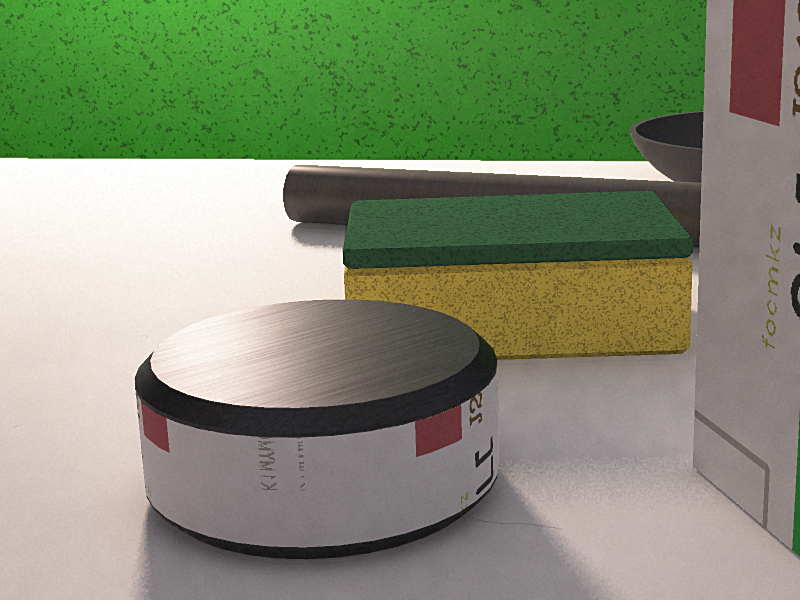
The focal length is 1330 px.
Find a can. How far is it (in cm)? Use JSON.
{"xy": [318, 427], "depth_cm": 27.4}
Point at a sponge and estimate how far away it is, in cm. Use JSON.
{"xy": [532, 269], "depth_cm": 39.3}
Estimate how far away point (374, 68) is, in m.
0.969
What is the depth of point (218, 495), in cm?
28.2
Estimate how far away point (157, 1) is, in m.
0.988
